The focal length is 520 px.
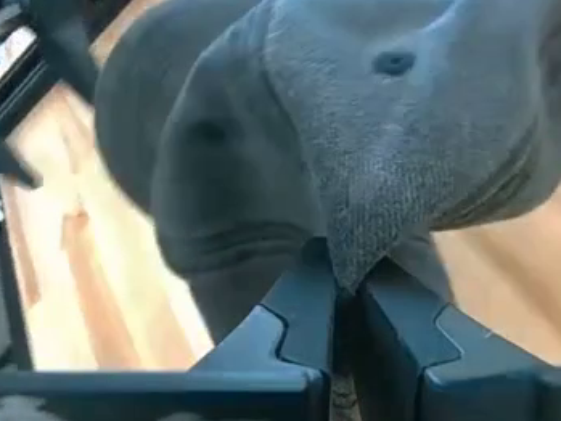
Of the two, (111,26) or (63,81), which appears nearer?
(63,81)

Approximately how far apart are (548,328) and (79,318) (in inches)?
13.37

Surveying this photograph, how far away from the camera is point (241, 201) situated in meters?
0.120

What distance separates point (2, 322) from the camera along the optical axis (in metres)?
0.484

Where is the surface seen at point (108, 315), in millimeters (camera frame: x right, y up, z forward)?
(-130, -79, 407)

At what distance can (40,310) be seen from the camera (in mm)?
458

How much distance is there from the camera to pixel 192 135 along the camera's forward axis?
4.73 inches

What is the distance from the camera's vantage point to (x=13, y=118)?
1.947 ft

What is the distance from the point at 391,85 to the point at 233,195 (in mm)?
43

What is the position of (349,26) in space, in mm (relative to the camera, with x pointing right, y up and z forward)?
(15, 40, 111)

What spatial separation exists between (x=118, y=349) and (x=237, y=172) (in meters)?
0.311

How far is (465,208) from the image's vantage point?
100 mm

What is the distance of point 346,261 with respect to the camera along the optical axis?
8.9cm

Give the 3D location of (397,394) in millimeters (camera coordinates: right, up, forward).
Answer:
(16, -24, 71)

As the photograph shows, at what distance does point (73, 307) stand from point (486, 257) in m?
0.326

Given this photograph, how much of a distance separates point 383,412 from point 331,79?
62 mm

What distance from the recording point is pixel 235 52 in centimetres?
11.3

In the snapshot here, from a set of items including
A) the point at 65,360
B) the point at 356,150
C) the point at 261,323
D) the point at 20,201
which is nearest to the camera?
the point at 261,323

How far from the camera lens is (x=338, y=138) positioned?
0.323ft

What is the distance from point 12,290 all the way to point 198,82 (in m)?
0.450

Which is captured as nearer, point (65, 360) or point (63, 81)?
point (63, 81)

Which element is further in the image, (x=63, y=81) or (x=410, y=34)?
(x=63, y=81)

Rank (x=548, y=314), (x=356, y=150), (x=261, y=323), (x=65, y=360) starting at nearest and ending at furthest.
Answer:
(x=261, y=323) < (x=356, y=150) < (x=548, y=314) < (x=65, y=360)
